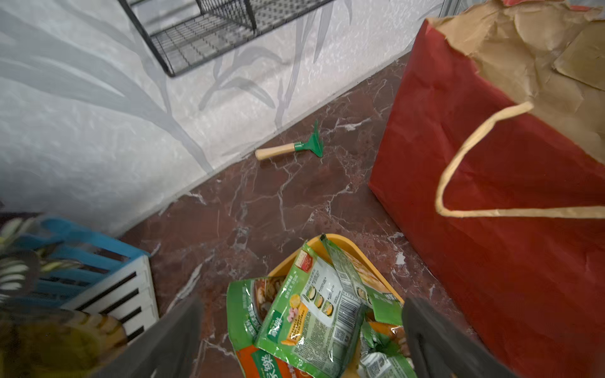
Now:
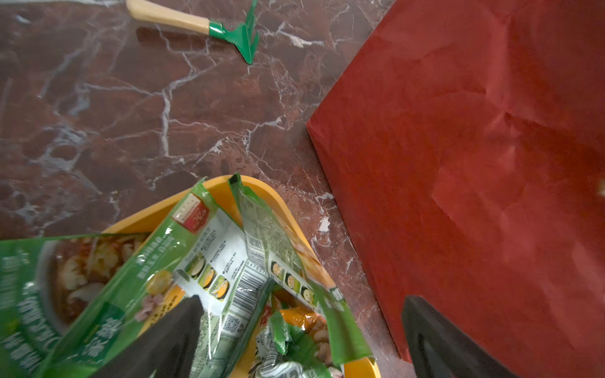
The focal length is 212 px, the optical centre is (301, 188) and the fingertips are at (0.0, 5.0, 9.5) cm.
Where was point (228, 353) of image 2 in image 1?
[341, 356]
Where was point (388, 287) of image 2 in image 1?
[471, 307]
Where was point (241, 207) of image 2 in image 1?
[330, 253]
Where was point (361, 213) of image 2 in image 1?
[424, 244]
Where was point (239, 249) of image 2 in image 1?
[335, 283]
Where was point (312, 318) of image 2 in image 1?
[395, 329]
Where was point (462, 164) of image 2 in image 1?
[456, 200]
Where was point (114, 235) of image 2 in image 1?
[271, 277]
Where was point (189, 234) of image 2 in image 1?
[305, 273]
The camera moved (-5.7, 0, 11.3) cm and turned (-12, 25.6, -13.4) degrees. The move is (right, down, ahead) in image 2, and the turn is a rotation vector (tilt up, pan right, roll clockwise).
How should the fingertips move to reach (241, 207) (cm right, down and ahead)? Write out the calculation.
In image 1: (330, 253)
Lens distortion: small
Without the rotation = (330, 253) rotated by (12, -25.6, 13.4) degrees = (223, 202)
Disparity in x = 223 - 241 = -18 px
Pixels from centre = 223 - 301 = -78 px
Depth = (focal length · move right - pixels from centre · move ahead) / disparity = (212 · (-5.7) - (-78) · 11.3) / (-18) = (-1208.4 - (-881.4)) / (-18) = -327 / (-18) = 18.2 cm
Right of the camera = (x - centre x) · depth / focal length = (241 - 301) · 18.2 / 212 = -5.2 cm
Down from the camera = (y - centre y) · depth / focal length = (207 - 188) · 18.2 / 212 = 1.6 cm
From the fingertips = (right, down, depth) - fingertips = (-5.2, 1.6, 18.2) - (0.0, 5.0, 9.5) = (-5.2, -3.4, 8.7) cm
Is that point where the fingertips would close? no
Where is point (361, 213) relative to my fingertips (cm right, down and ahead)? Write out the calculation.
In image 1: (424, 244)
Lens distortion: small
Without the rotation = (424, 244) rotated by (12, -25.6, 13.4) degrees = (308, 207)
Disparity in x = 308 - 361 = -53 px
Pixels from centre = 308 - 301 = 7 px
Depth = (focal length · move right - pixels from centre · move ahead) / disparity = (212 · (-5.7) - 7 · 11.3) / (-53) = (-1208.4 - 79.1) / (-53) = -1287.5 / (-53) = 24.3 cm
Right of the camera = (x - centre x) · depth / focal length = (361 - 301) · 24.3 / 212 = 6.9 cm
Down from the camera = (y - centre y) · depth / focal length = (213 - 188) · 24.3 / 212 = 2.9 cm
From the fingertips = (right, down, depth) - fingertips = (6.9, 2.9, 24.3) - (0.0, 5.0, 9.5) = (6.9, -2.1, 14.8) cm
Is that point where the fingertips would close? no
